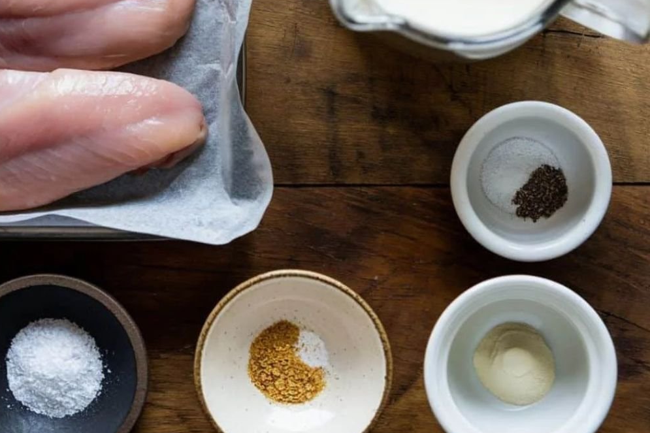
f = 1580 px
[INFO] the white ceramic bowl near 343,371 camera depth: 86.3 cm.
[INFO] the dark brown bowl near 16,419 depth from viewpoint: 86.3 cm.
